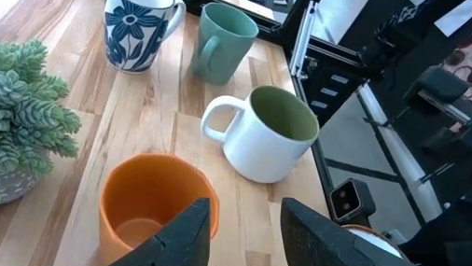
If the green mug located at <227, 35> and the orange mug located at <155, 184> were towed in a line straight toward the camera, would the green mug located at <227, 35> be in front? no
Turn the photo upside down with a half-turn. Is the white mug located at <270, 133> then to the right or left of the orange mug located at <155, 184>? left
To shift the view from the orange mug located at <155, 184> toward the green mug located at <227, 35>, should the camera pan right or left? right
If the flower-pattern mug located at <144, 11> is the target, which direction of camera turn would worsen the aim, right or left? right
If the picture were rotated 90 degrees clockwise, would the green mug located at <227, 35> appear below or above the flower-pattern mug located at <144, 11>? below
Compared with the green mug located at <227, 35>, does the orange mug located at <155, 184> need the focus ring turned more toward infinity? no
